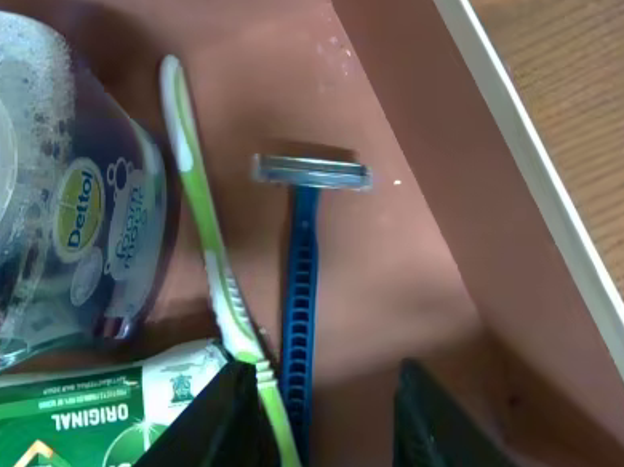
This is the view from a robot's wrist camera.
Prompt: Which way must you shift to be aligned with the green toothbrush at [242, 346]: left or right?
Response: Left

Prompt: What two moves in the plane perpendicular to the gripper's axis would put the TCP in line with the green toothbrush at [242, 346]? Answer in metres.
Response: Left by 0.024 metres, down by 0.052 metres

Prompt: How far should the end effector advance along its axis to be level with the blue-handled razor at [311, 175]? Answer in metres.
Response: Approximately 0.111 metres

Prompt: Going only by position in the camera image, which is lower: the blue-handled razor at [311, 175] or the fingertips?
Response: The fingertips

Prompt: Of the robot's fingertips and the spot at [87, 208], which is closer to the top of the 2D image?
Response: The spot at [87, 208]

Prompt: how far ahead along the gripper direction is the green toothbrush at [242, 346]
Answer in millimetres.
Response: Approximately 70 millimetres

